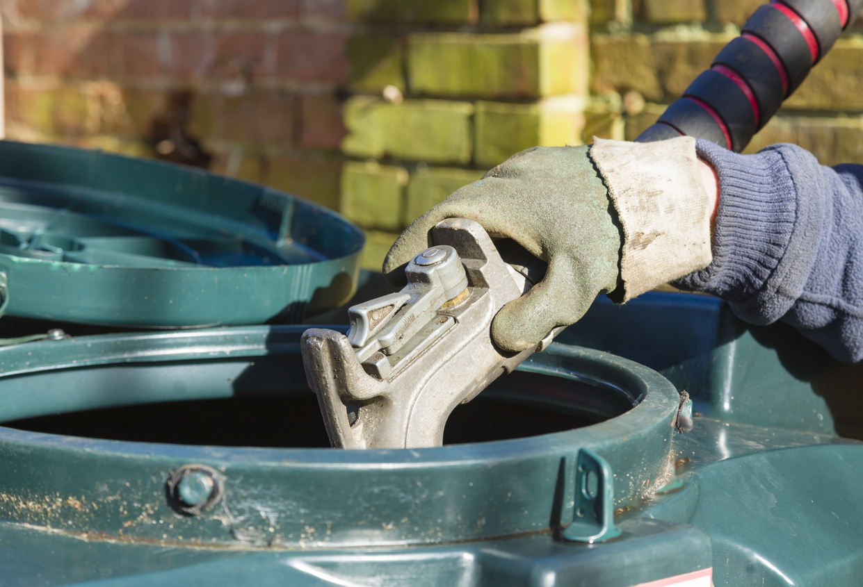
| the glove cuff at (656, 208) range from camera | 33.0 inches |
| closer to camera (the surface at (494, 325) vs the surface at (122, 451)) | The surface at (122, 451) |
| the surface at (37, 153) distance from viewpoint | 47.3 inches |
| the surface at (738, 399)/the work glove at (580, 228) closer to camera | The work glove at (580, 228) |
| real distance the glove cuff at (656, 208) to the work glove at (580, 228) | 2.4 inches |
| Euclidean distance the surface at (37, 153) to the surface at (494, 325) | 23.3 inches |
